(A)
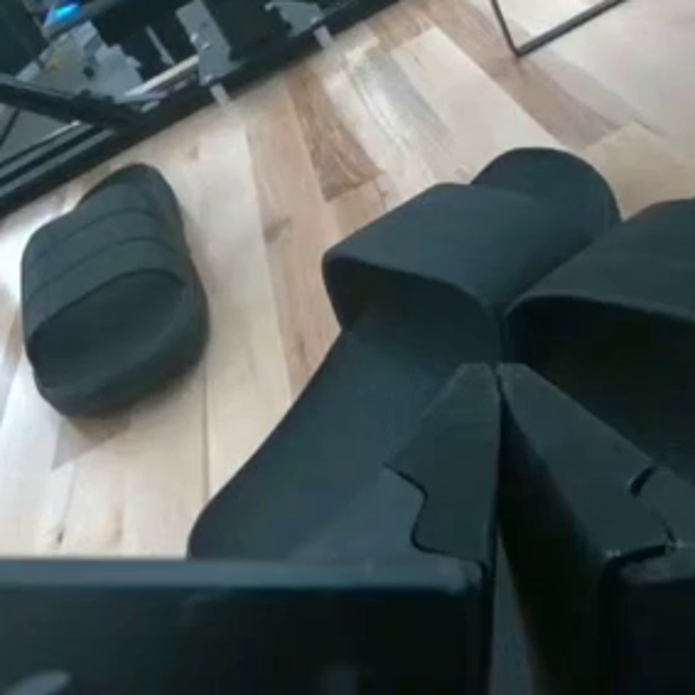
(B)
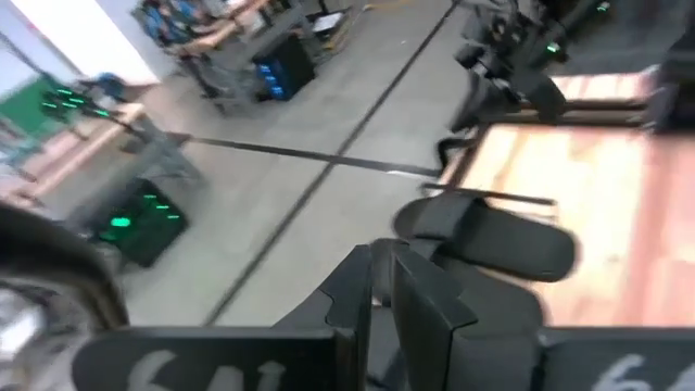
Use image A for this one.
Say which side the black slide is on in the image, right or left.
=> Left
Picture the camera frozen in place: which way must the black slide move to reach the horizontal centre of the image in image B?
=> Left
